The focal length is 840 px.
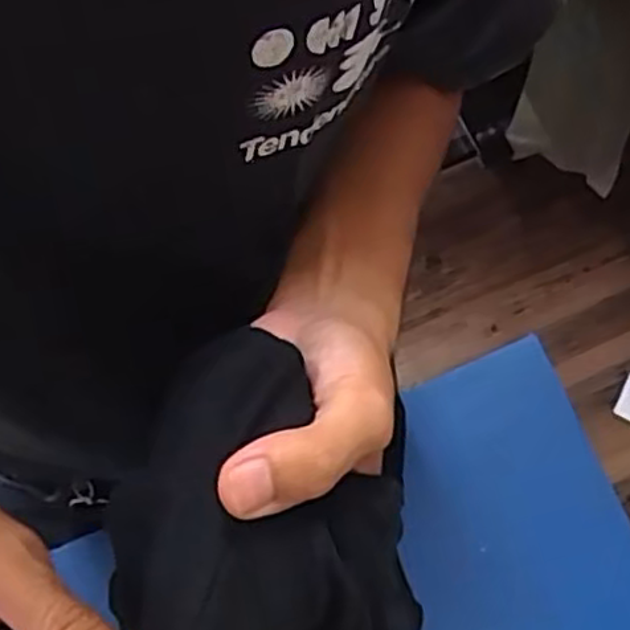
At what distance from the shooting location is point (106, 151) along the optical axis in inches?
14.68

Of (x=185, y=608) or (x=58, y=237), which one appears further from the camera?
(x=58, y=237)

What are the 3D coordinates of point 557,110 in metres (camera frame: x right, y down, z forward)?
(0.409, -0.344, 1.420)

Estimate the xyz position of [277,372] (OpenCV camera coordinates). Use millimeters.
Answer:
(-12, 18, 266)

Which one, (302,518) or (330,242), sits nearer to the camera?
(302,518)

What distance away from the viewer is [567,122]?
4.677ft

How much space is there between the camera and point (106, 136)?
37.1 cm

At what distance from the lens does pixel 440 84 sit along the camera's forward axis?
444 mm

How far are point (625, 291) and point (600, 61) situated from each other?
473 millimetres

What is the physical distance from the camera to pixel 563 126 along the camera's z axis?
1427 millimetres

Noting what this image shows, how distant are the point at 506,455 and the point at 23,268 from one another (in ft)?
1.595

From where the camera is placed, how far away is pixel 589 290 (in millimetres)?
1667

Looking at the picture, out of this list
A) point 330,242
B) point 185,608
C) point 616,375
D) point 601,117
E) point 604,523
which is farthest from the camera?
point 616,375

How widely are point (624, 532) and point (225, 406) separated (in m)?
0.556

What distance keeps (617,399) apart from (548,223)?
1.263 feet

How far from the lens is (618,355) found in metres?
1.634

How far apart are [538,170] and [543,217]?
0.105 meters

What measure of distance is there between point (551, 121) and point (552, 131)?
0.70 inches

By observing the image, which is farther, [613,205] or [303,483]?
[613,205]

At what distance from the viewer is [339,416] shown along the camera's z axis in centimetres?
25.7

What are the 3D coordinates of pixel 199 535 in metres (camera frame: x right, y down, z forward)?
(-0.034, 0.064, 0.243)

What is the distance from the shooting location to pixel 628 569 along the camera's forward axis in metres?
0.704

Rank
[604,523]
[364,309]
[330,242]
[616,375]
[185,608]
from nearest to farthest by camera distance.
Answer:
[185,608] < [364,309] < [330,242] < [604,523] < [616,375]
